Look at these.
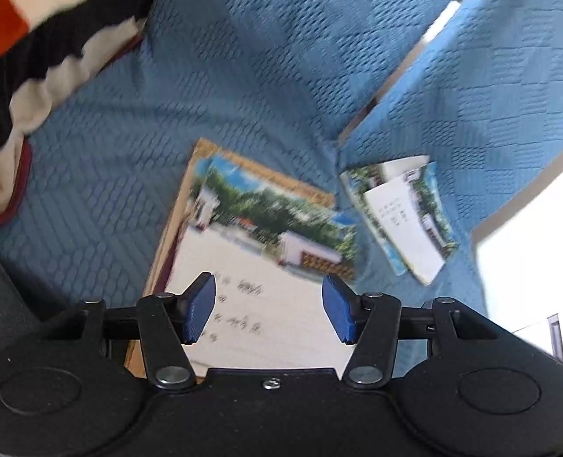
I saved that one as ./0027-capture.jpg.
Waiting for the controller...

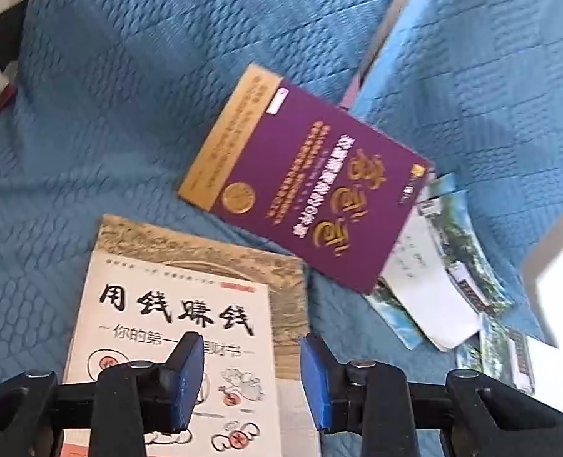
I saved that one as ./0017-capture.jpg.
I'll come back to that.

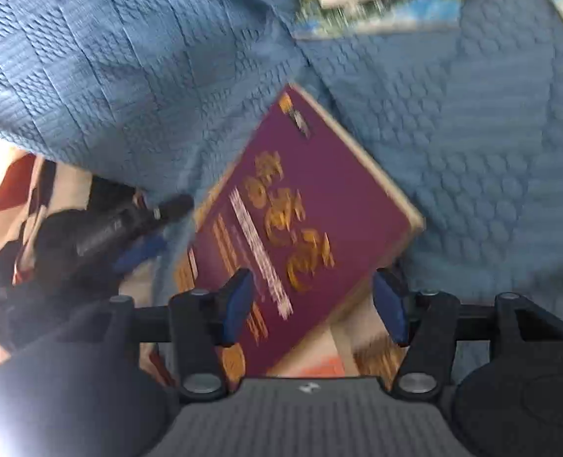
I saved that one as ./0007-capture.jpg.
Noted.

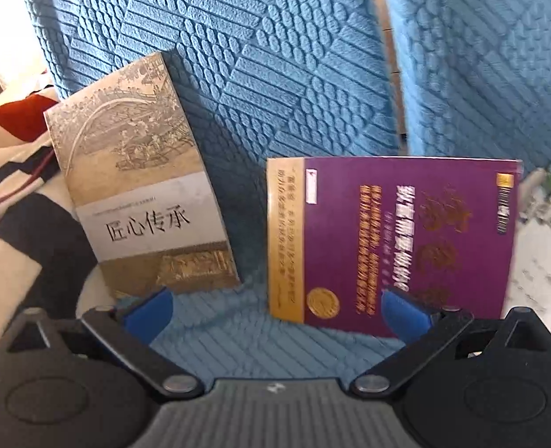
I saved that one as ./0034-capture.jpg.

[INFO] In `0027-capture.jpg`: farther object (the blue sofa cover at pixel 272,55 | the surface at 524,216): the surface at 524,216
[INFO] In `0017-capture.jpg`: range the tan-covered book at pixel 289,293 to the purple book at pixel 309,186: 4.3in
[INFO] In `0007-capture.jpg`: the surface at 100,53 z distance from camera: 13.6in
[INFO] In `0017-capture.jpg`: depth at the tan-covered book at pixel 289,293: 16.3in
